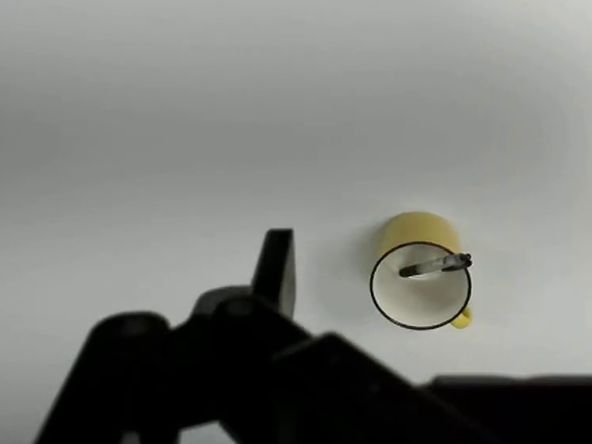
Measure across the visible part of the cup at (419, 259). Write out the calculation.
Real size ≈ 11.8 cm
Edges: (418, 211), (421, 329)
Apparent size = √((421 − 418)² + (329 − 211)²) = 118 px
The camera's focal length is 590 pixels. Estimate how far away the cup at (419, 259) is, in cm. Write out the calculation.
Depth = focal length × real size / apparent size = 590 × 11.8 / 118 = 59.0 cm
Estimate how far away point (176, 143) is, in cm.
61.8
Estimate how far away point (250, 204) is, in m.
0.638
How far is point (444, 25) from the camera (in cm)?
54.9
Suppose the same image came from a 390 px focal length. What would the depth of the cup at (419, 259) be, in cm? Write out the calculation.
Depth = focal length × real size / apparent size = 390 × 11.8 / 118 = 39.0 cm
